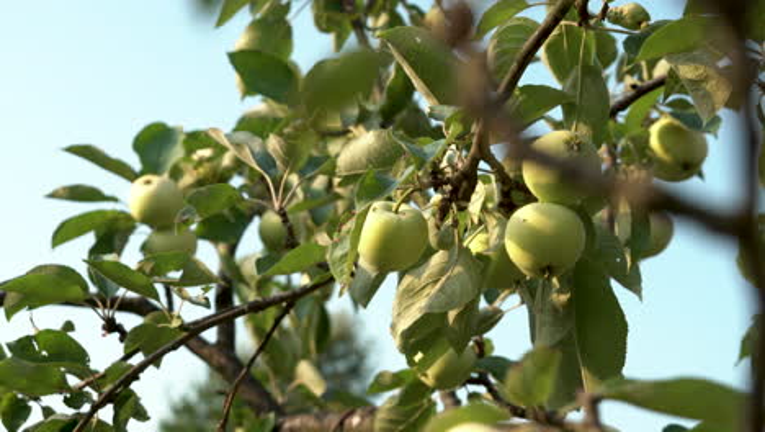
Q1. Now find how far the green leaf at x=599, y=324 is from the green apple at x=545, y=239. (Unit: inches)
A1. 4.4 in.

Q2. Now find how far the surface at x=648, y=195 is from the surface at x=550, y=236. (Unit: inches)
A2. 18.9 in.

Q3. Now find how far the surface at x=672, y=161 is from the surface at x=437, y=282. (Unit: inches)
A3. 17.1 in.

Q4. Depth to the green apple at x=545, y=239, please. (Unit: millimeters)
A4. 954 mm.

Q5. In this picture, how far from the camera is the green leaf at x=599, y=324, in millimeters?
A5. 1030 mm.

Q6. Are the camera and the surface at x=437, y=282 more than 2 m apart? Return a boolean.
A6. False

